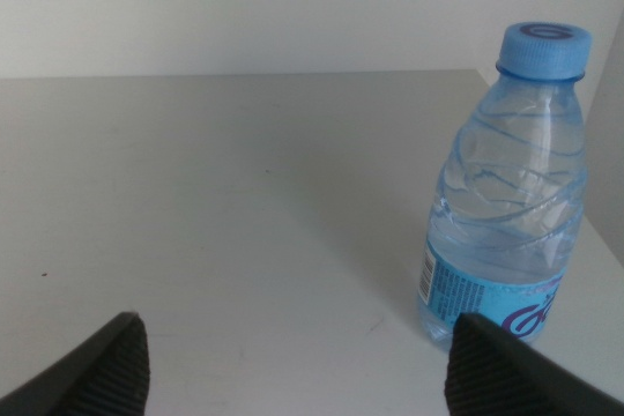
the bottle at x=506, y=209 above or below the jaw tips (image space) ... above
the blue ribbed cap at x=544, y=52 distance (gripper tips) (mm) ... 148
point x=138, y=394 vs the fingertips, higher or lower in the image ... lower
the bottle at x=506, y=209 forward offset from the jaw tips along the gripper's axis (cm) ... 10.6
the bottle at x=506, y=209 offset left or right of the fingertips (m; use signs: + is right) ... 0.091
